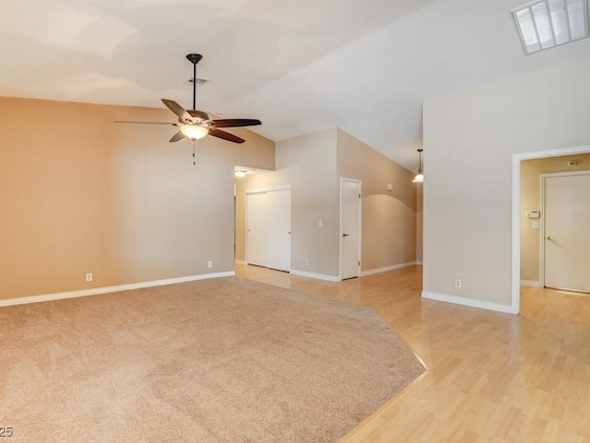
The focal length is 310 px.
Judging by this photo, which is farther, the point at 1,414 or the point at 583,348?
the point at 583,348

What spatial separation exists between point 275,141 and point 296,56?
11.7 ft

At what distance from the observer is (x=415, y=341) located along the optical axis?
10.9ft

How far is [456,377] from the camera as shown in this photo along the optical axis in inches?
101

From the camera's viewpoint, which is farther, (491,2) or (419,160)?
(419,160)

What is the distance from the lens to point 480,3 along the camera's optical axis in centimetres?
311

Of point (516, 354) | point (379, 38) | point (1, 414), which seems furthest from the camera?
point (379, 38)

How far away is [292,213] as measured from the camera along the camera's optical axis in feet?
23.7

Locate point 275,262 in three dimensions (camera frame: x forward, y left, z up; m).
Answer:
(7.71, 0.50, -1.01)

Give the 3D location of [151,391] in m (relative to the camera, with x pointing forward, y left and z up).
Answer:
(2.30, 1.06, -1.25)

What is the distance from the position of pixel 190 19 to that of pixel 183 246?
4.16 m

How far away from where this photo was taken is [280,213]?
7.54 m

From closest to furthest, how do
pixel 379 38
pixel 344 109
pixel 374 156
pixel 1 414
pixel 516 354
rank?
pixel 1 414 → pixel 516 354 → pixel 379 38 → pixel 344 109 → pixel 374 156

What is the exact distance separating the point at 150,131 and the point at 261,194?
10.1 feet

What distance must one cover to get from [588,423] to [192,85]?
17.9 feet

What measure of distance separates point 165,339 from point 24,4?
3.24 metres

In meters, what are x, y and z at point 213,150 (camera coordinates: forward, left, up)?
(6.55, 1.71, 1.48)

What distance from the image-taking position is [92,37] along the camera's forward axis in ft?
10.1

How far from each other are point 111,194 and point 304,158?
385 centimetres

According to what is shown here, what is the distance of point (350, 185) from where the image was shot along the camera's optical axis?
265 inches

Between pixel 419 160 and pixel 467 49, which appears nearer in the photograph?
pixel 467 49

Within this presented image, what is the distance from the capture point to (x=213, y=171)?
656 cm

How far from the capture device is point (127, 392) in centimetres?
228
